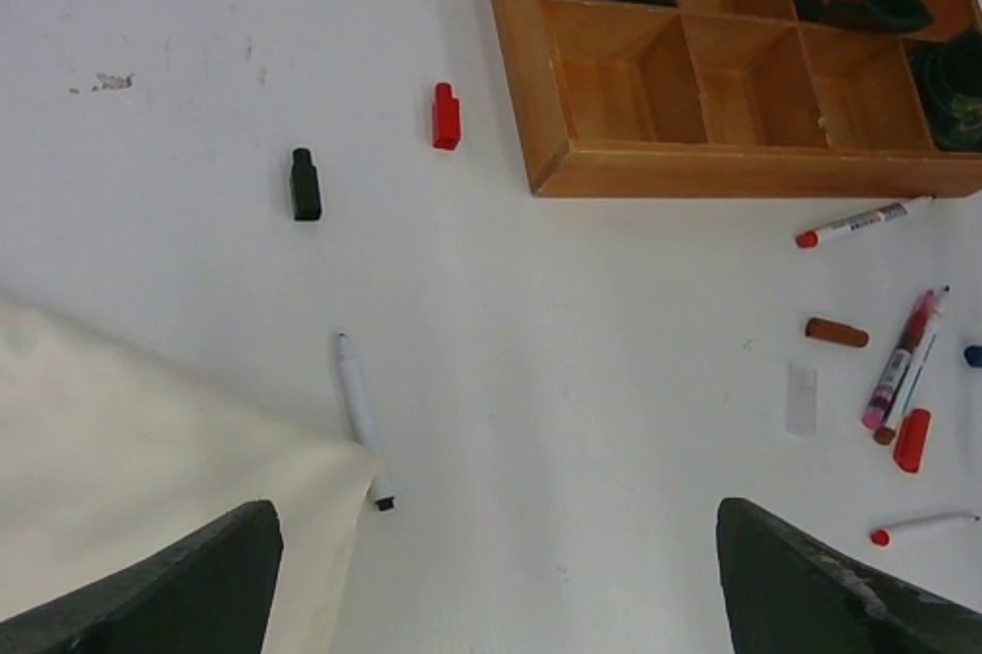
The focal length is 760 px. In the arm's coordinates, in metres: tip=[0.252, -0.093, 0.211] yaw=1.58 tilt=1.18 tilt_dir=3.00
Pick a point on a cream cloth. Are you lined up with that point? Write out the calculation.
Cream cloth: at (51, 456)
Spot straight below the gripper: (345, 576)
Error right in the picture ~ -0.116 m
Error up in the picture ~ 0.043 m
Picture right, in the arm's axes = (cos(yaw), sin(yaw)) = (cos(1.58), sin(1.58)) = (-0.009, 1.000)
Picture up, in the arm's axes = (-sin(yaw), cos(yaw)) = (-1.000, -0.009)
Move = error right * picture right + error up * picture up = -0.116 * (-0.009, 1.000) + 0.043 * (-1.000, -0.009) = (-0.042, -0.116) m
Goal = tip + move = (0.252, -0.093) + (-0.042, -0.116) = (0.210, -0.209) m
Distance to move = sqrt((-0.042)**2 + (-0.116)**2) = 0.123 m
Lined up (within 0.02 m)? 0.123 >= 0.02, so no
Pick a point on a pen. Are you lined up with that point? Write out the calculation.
Pen: at (350, 371)
Spot straight below the gripper: (345, 576)
Error right in the picture ~ -0.002 m
Error up in the picture ~ 0.092 m
Picture right, in the arm's axes = (cos(yaw), sin(yaw)) = (cos(1.58), sin(1.58)) = (-0.009, 1.000)
Picture up, in the arm's axes = (-sin(yaw), cos(yaw)) = (-1.000, -0.009)
Move = error right * picture right + error up * picture up = -0.002 * (-0.009, 1.000) + 0.092 * (-1.000, -0.009) = (-0.092, -0.003) m
Goal = tip + move = (0.252, -0.093) + (-0.092, -0.003) = (0.160, -0.096) m
Distance to move = sqrt((-0.092)**2 + (-0.003)**2) = 0.092 m
Lined up (within 0.02 m)? 0.092 >= 0.02, so no
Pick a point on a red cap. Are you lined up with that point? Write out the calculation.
Red cap: at (911, 442)
Spot straight below the gripper: (345, 576)
Error right in the picture ~ 0.336 m
Error up in the picture ~ 0.083 m
Picture right, in the arm's axes = (cos(yaw), sin(yaw)) = (cos(1.58), sin(1.58)) = (-0.009, 1.000)
Picture up, in the arm's axes = (-sin(yaw), cos(yaw)) = (-1.000, -0.009)
Move = error right * picture right + error up * picture up = 0.336 * (-0.009, 1.000) + 0.083 * (-1.000, -0.009) = (-0.086, 0.335) m
Goal = tip + move = (0.252, -0.093) + (-0.086, 0.335) = (0.166, 0.242) m
Distance to move = sqrt((-0.086)**2 + 0.335**2) = 0.346 m
Lined up (within 0.02 m)? 0.346 >= 0.02, so no
